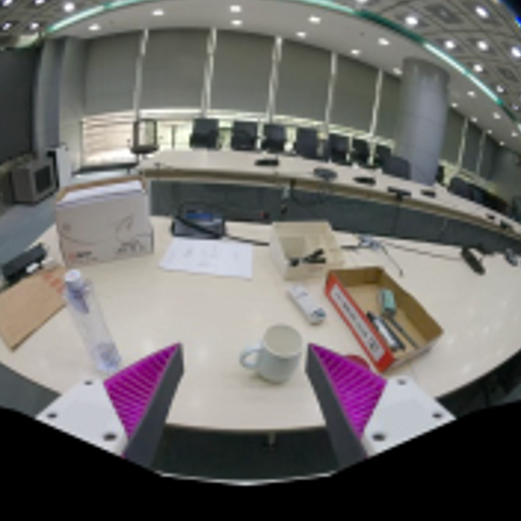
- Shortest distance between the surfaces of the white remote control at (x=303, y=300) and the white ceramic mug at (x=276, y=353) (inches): 5.6
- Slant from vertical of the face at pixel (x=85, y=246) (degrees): 1
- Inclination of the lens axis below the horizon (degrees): 32
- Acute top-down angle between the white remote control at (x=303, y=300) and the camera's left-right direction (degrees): 66
